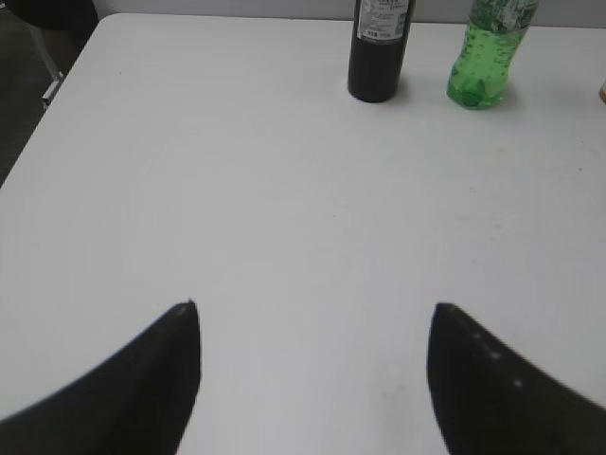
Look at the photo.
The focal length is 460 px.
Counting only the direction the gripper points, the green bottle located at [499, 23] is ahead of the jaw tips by 15 inches.
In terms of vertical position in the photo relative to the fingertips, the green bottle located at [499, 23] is further up.
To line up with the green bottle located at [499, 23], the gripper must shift right.
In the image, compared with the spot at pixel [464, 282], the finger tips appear lower.
